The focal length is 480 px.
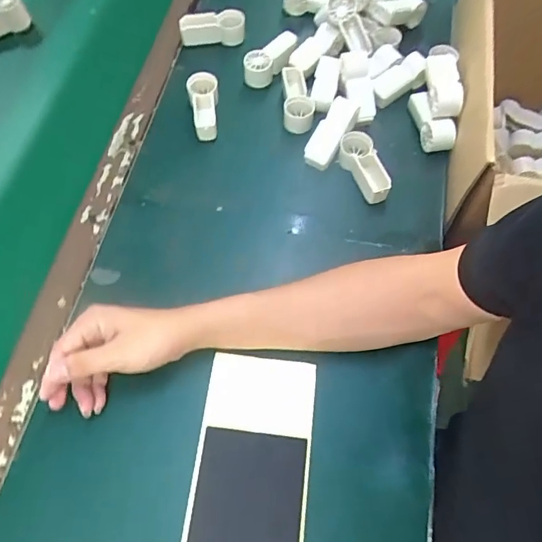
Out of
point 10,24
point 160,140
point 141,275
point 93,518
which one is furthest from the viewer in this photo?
point 10,24

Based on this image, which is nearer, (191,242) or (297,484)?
(297,484)

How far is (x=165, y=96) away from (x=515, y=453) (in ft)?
1.955

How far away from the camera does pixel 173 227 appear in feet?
1.886

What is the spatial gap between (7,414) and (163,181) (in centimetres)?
31.0

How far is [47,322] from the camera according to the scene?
1.716 feet

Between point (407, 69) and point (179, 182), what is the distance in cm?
34.0

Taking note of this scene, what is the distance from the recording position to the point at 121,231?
570 mm

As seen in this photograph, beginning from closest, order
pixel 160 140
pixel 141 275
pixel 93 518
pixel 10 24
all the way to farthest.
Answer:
pixel 93 518 < pixel 141 275 < pixel 160 140 < pixel 10 24

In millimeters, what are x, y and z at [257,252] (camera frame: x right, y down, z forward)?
(-16, -22, 573)

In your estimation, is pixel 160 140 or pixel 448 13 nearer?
pixel 160 140

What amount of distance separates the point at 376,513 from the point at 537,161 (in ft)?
2.063

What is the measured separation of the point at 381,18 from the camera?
0.676m

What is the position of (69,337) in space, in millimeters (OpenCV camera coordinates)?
(-187, 61, 447)

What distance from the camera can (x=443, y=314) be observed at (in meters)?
0.455

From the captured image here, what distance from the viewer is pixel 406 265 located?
0.477 m

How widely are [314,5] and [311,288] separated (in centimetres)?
46.1

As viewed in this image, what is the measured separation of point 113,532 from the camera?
0.445 metres

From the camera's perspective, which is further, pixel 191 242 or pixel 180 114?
pixel 180 114

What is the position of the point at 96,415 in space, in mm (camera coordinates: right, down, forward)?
(-171, 143, 475)

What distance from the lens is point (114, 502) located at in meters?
0.454

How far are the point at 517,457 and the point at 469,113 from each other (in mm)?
402

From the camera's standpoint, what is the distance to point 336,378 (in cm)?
49.6
